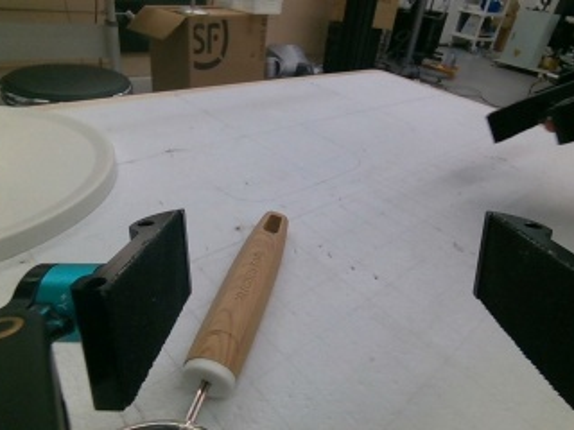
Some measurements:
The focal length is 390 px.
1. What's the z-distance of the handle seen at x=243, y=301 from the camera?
17.4 cm
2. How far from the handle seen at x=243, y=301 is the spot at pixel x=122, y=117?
27.6 cm
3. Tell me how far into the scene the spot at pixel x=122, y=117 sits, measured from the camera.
37.4 cm
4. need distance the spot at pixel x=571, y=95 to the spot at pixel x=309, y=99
28.4 cm
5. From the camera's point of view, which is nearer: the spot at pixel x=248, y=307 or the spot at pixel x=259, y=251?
The spot at pixel x=248, y=307
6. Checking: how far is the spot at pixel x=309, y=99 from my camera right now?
49.2 cm
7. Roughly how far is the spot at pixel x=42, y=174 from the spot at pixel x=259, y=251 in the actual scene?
15.8 cm
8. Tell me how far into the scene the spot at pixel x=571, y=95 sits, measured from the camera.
28.3 cm
